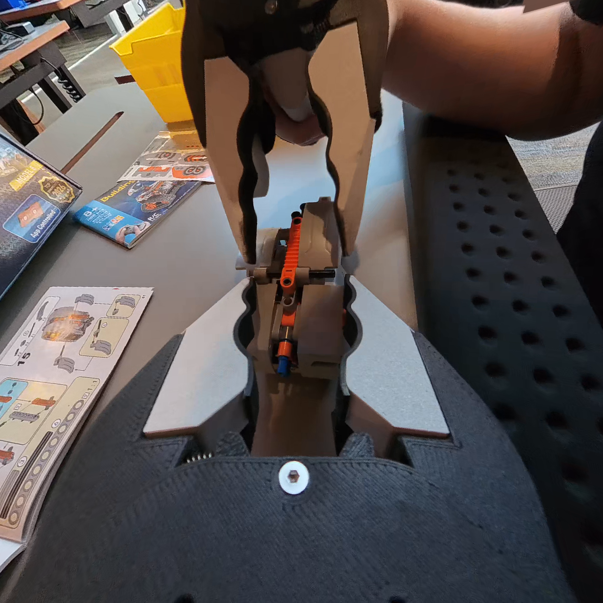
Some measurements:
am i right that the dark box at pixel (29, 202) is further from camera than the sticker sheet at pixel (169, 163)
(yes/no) no
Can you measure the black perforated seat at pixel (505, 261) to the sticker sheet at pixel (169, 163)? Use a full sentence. A straight line from the black perforated seat at pixel (505, 261) to the sticker sheet at pixel (169, 163) would be 416 millimeters long.
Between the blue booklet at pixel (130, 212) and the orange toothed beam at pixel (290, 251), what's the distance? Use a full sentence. The 3D distance between the blue booklet at pixel (130, 212) and the orange toothed beam at pixel (290, 251) comes to 265 millimeters.
